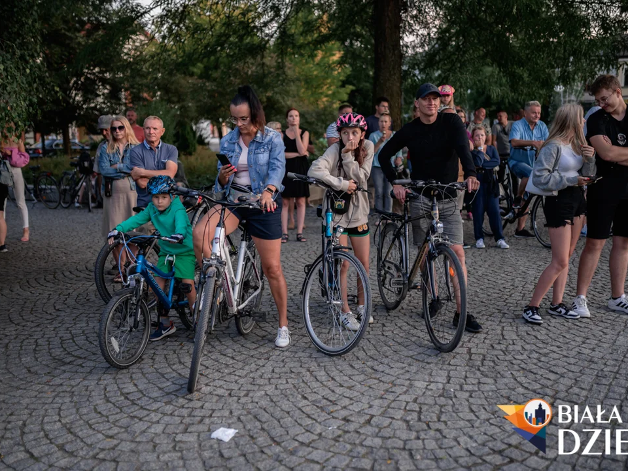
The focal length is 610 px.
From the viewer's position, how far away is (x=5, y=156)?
9527mm

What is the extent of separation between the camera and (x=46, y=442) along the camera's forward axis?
3593mm

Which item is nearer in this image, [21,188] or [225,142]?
[225,142]

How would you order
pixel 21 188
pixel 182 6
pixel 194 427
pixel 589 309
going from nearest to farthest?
pixel 194 427
pixel 589 309
pixel 21 188
pixel 182 6

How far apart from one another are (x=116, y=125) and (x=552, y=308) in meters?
5.19

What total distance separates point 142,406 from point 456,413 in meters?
2.02

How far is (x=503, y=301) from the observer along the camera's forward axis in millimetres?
6183

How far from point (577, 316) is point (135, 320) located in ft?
12.7

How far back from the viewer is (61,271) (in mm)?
8104

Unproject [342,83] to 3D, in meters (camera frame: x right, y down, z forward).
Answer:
(1.69, -9.03, 35.98)

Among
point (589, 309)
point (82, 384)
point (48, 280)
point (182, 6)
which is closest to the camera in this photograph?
point (82, 384)

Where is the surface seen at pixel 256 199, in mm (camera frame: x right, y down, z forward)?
(-448, -284, 4754)

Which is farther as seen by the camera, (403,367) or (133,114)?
(133,114)

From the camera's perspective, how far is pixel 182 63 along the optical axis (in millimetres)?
13872

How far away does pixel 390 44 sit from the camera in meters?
12.2

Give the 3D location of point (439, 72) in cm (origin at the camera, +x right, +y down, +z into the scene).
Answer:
(308, -399, 1483)

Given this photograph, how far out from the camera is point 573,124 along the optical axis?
537cm

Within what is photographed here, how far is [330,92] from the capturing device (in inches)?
1315

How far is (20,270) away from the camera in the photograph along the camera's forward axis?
825 centimetres

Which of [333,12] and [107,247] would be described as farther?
[333,12]

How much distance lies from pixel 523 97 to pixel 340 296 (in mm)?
11026

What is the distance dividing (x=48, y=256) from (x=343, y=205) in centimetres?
594

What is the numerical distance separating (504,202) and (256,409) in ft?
27.5
